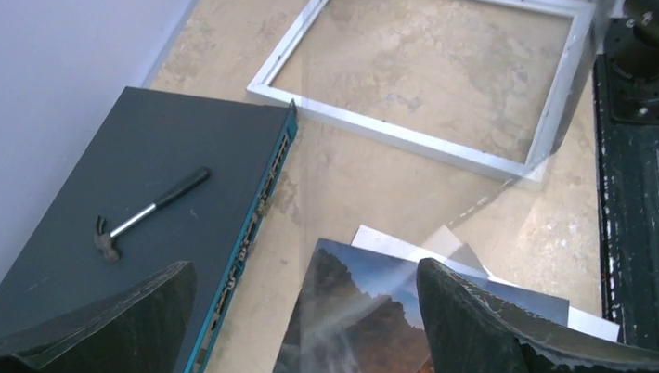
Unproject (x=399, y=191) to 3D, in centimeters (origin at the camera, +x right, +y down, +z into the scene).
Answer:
(9.4, 0.7, 53.7)

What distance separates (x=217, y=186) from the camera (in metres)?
0.53

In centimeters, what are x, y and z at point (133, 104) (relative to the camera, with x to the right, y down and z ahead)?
(-30.5, -12.7, 62.0)

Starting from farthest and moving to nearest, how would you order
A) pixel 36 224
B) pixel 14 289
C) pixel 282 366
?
pixel 36 224 > pixel 14 289 > pixel 282 366

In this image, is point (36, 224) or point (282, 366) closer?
point (282, 366)

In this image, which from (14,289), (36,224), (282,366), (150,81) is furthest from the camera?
(150,81)

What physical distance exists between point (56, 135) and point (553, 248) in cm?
68.2

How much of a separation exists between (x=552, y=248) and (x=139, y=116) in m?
0.60

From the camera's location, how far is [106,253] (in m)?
0.49

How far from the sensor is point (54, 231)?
0.52m

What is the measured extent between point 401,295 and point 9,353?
437 mm

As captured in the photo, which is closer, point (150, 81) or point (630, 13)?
point (630, 13)

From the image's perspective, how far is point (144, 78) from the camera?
714mm

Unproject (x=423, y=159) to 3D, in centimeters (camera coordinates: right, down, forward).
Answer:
(13.1, -3.8, 55.8)

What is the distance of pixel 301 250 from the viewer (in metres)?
0.52

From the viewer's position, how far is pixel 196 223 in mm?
503

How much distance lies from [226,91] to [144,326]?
614 millimetres

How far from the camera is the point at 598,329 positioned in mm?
416

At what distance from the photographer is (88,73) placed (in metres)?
0.60

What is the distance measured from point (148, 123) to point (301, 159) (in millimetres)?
236

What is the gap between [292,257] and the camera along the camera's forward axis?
510 mm

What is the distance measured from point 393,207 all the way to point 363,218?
0.138 feet

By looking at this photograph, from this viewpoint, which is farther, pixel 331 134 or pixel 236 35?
pixel 236 35
